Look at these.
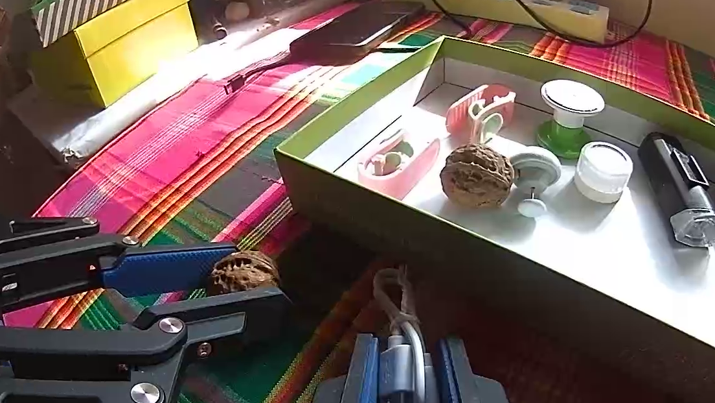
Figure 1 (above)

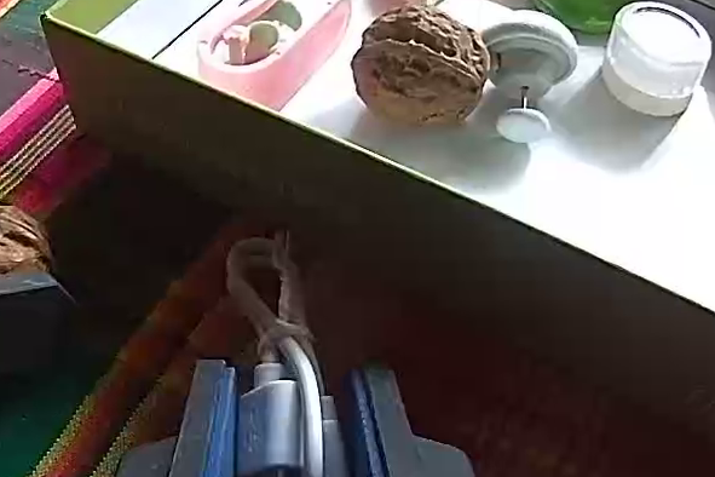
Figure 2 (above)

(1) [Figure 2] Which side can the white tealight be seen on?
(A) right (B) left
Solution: A
